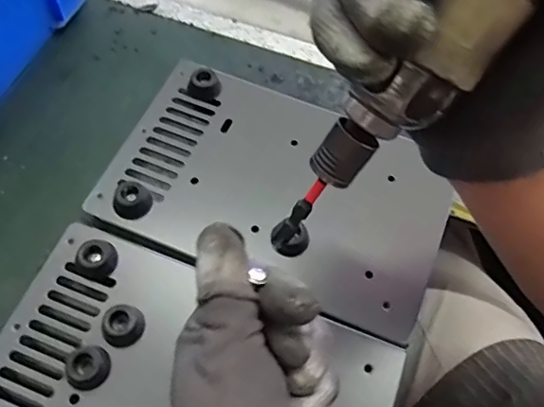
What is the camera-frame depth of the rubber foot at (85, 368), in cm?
30.4
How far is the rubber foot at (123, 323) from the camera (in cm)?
31.5
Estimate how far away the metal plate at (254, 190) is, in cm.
37.2
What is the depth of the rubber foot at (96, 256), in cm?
33.4
